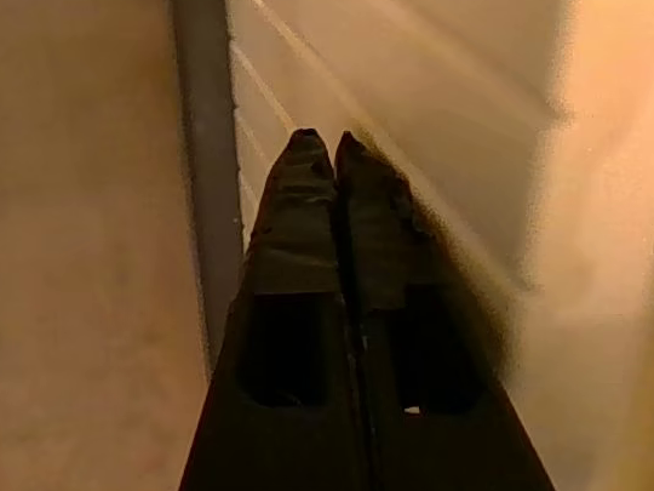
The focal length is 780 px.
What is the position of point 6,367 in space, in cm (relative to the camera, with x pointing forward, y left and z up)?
(57.0, 23.9, -9.1)

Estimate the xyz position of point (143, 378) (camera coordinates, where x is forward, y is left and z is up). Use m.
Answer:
(0.619, 0.146, -0.106)

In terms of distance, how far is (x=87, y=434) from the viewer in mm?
631

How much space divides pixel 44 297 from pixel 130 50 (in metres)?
0.194

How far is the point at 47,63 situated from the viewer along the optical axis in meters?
0.462

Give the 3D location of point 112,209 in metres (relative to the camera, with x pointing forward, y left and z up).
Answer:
(0.529, 0.148, 0.025)

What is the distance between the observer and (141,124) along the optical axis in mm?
504

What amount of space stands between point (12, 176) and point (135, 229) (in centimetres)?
9.2

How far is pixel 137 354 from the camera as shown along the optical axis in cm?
60.4

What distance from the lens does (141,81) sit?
1.602 feet

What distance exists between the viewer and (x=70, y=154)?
0.498 meters

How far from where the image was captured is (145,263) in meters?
0.562

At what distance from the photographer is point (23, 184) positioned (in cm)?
49.9

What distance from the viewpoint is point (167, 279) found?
1.887ft
